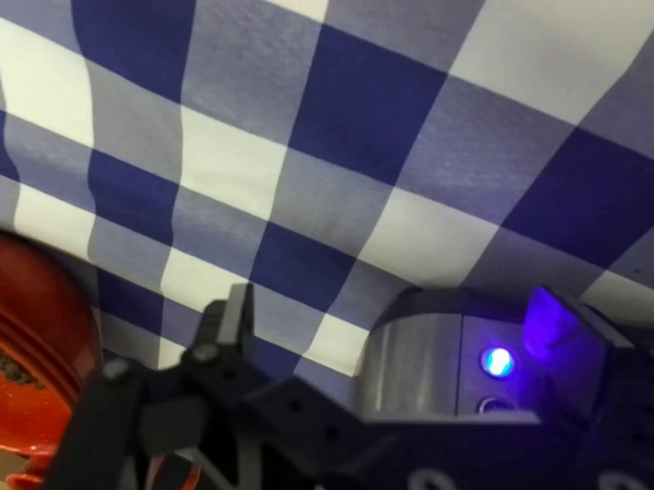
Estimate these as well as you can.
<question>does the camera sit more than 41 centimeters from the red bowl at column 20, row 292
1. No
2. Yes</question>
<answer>1</answer>
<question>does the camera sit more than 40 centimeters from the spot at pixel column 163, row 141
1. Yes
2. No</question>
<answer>2</answer>
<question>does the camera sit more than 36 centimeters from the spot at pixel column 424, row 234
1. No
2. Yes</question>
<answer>1</answer>
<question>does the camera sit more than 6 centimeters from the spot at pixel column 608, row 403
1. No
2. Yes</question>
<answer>2</answer>
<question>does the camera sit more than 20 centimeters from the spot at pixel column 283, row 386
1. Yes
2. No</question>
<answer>2</answer>
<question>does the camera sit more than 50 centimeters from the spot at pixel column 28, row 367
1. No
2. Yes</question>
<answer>1</answer>
